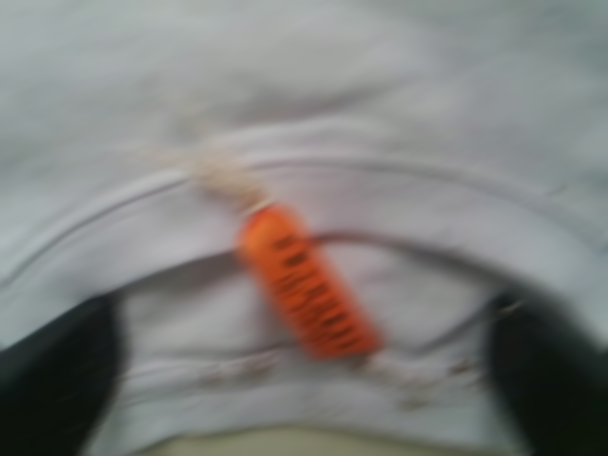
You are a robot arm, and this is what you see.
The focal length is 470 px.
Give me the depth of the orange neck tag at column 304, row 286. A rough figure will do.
The orange neck tag at column 304, row 286 lies at roughly 10cm from the camera.

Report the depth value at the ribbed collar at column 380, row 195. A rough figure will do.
The ribbed collar at column 380, row 195 has a depth from the camera of 11cm.

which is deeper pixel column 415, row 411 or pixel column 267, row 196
As for pixel column 415, row 411 and pixel column 267, row 196, the farther away is pixel column 415, row 411.

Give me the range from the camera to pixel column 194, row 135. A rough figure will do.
The distance from the camera to pixel column 194, row 135 is 10cm.

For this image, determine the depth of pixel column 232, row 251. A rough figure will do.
Pixel column 232, row 251 is at a depth of 11cm.

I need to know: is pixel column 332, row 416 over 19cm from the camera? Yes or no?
No

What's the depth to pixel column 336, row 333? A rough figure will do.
Relative to the camera, pixel column 336, row 333 sits at a depth of 11cm.

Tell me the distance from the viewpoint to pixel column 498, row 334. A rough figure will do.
The image puts pixel column 498, row 334 at a depth of 11cm.

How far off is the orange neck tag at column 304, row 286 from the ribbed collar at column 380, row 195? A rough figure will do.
From the ribbed collar at column 380, row 195 to the orange neck tag at column 304, row 286 it is 3cm.

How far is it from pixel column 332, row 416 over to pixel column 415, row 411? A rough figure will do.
Between pixel column 332, row 416 and pixel column 415, row 411, the distance is 2cm.

